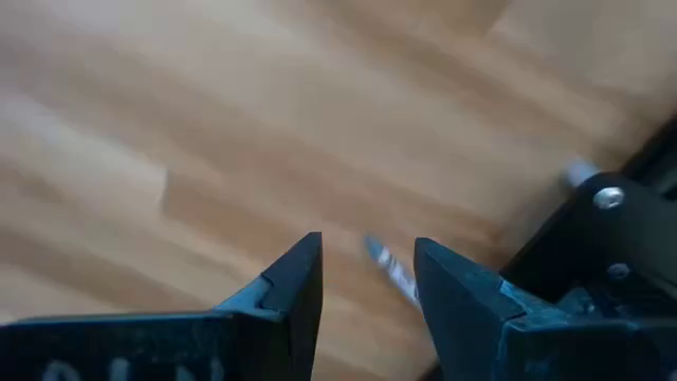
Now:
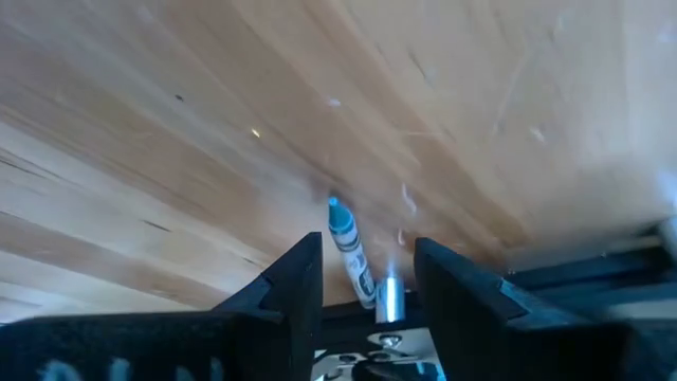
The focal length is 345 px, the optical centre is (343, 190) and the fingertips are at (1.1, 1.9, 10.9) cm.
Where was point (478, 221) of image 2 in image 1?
[479, 230]
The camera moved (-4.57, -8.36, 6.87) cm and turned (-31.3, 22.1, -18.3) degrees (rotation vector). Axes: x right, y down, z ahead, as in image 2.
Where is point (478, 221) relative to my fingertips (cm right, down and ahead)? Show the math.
Match in image 1: (479, 230)
Lens distortion: small
With the camera's turn undone = (479, 230) rotated by (31.3, -22.1, 18.3) degrees = (354, 57)
Shift in y = 57 - 221 = -164 px
Pixels from centre = 57 - 190 = -133 px
Depth = (focal length × move down - pixels from centre × move ahead) / shift = (345 × (-8.36) - (-133) × 6.87) / (-164) = (-2884.2 - (-913.71)) / (-164) = -1970.49 / (-164) = 12.0 cm
Right of the camera = (x - centre x) × depth / focal length = (478 - 343) × 12.0 / 345 = 4.7 cm
Down from the camera = (y - centre y) × depth / focal length = (221 - 190) × 12.0 / 345 = 1.1 cm
From the fingertips = (right, down, depth) - fingertips = (4.7, 1.1, 12.0) - (1.1, 1.9, 10.9) = (3.6, -0.8, 1.1) cm
Between the fingers? maybe
